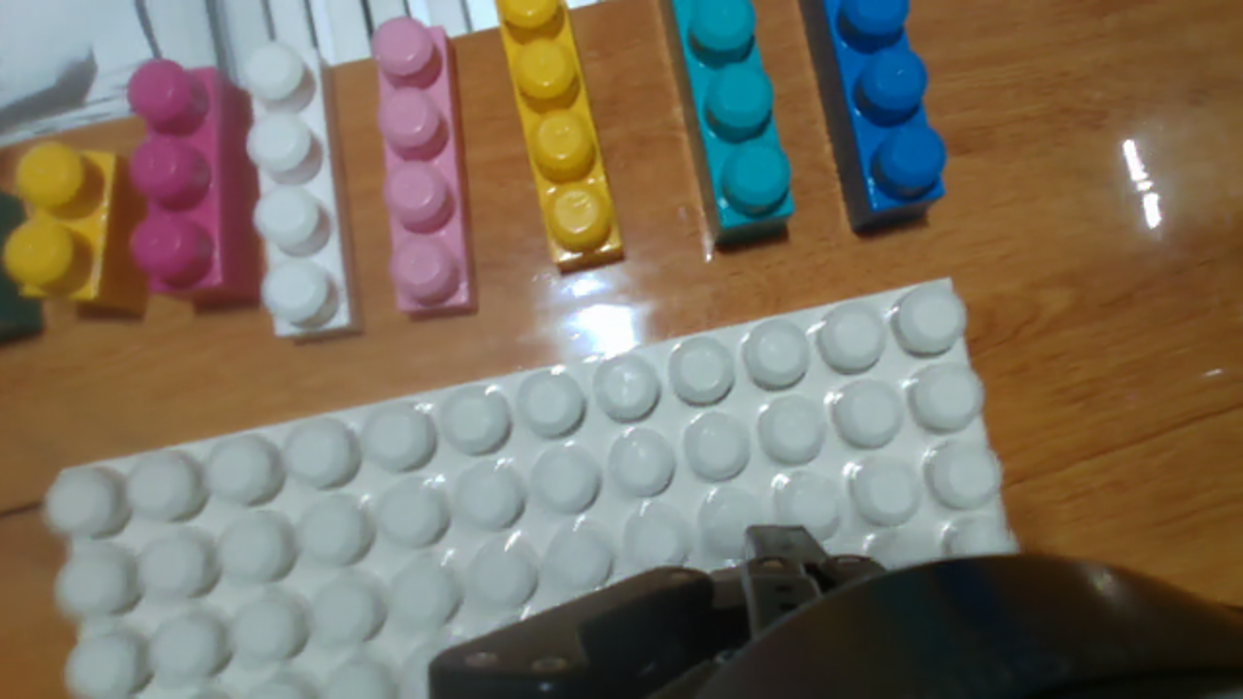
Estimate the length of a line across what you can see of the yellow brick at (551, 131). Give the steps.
Actual size ≈ 2.9 cm
Edges: (526, 137), (592, 122)
Size in pixels = √((592 - 526)² + (137 - 122)²) = 68 px
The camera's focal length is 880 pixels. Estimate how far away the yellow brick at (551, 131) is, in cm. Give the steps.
Depth = focal length · actual size / size in pixels = 880 · 2.9 / 68 = 37.5 cm
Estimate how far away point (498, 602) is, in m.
0.352
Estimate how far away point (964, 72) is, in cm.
40.8
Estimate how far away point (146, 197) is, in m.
0.355
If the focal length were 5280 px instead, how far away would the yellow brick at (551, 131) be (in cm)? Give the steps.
Depth = focal length · actual size / size in pixels = 5280 · 2.9 / 68 = 225.2 cm
